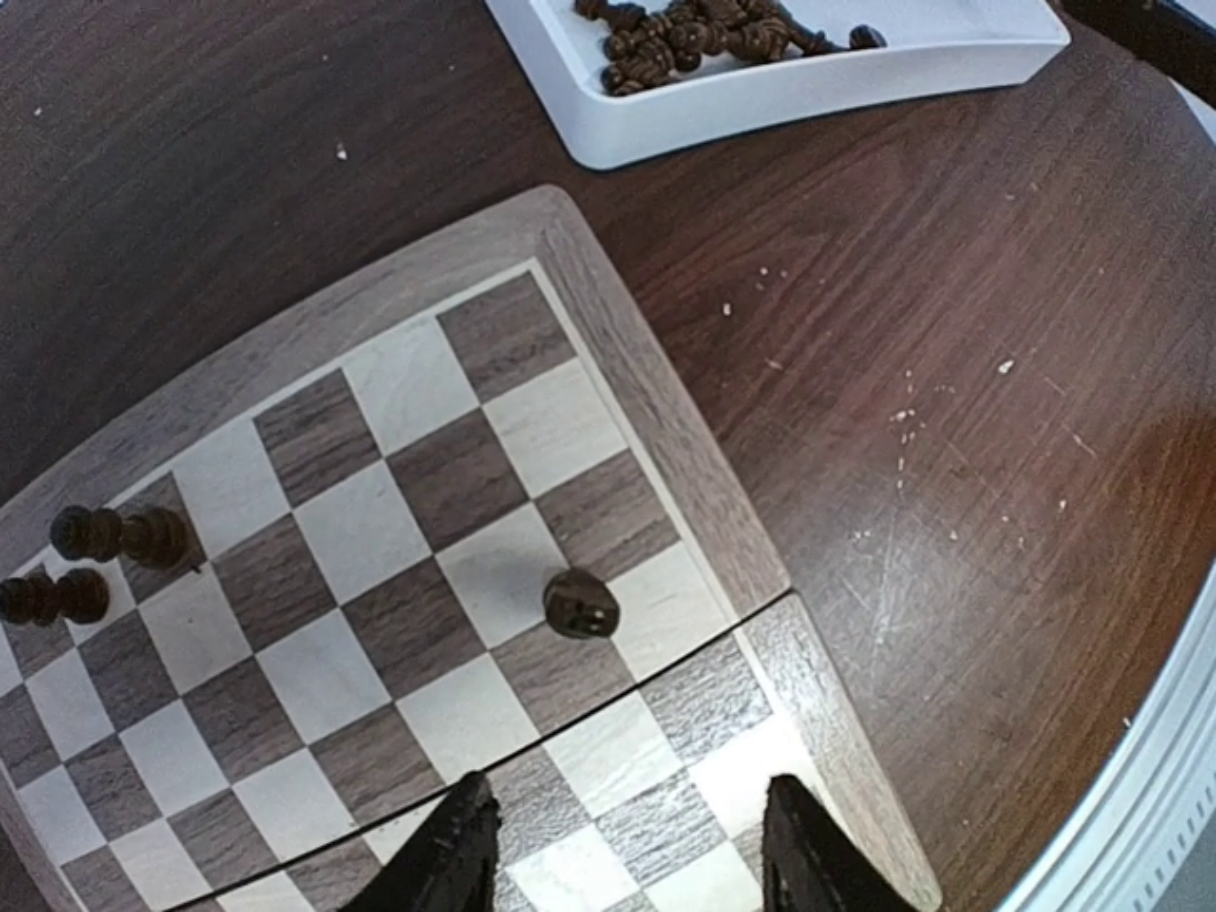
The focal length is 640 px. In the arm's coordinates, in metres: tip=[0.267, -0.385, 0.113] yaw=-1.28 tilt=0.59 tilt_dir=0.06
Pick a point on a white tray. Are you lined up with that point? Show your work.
White tray: at (952, 46)
Where the gripper would land: (590, 708)
Offset right in the picture ≈ 0.143 m
Offset up in the picture ≈ 0.244 m
Picture right, in the arm's axes = (cos(yaw), sin(yaw)) = (cos(-1.28), sin(-1.28)) = (0.287, -0.958)
Picture up, in the arm's axes = (-sin(yaw), cos(yaw)) = (0.958, 0.287)
Move = offset right * picture right + offset up * picture up = 0.143 * (0.287, -0.958) + 0.244 * (0.958, 0.287) = (0.275, -0.067) m
Target = tip + move = (0.267, -0.385) + (0.275, -0.067) = (0.542, -0.452) m
Length of the move = sqrt(0.275^2 + (-0.067)^2) = 0.283 m
Lined up (within 0.02 m)? 0.283 >= 0.02, so no
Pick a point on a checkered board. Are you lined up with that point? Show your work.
Checkered board: at (352, 650)
Where the gripper would land: (590, 708)
Offset right in the picture ≈ -0.066 m
Offset up in the picture ≈ 0.014 m
Picture right, in the arm's axes = (cos(yaw), sin(yaw)) = (cos(-1.28), sin(-1.28)) = (0.287, -0.958)
Picture up, in the arm's axes = (-sin(yaw), cos(yaw)) = (0.958, 0.287)
Move = offset right * picture right + offset up * picture up = -0.066 * (0.287, -0.958) + 0.014 * (0.958, 0.287) = (-0.006, 0.067) m
Target = tip + move = (0.267, -0.385) + (-0.006, 0.067) = (0.261, -0.318) m
Length of the move = sqrt((-0.006)^2 + 0.067^2) = 0.067 m
Lined up (within 0.02 m)? 0.067 >= 0.02, so no
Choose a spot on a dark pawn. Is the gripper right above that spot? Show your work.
Dark pawn: at (154, 536)
Where the gripper would land: (590, 708)
Offset right in the picture ≈ -0.122 m
Offset up in the picture ≈ 0.043 m
Picture right, in the arm's axes = (cos(yaw), sin(yaw)) = (cos(-1.28), sin(-1.28)) = (0.287, -0.958)
Picture up, in the arm's axes = (-sin(yaw), cos(yaw)) = (0.958, 0.287)
Move = offset right * picture right + offset up * picture up = -0.122 * (0.287, -0.958) + 0.043 * (0.958, 0.287) = (0.006, 0.129) m
Target = tip + move = (0.267, -0.385) + (0.006, 0.129) = (0.273, -0.256) m
Length of the move = sqrt(0.006^2 + 0.129^2) = 0.129 m
Lined up (within 0.02 m)? 0.129 >= 0.02, so no
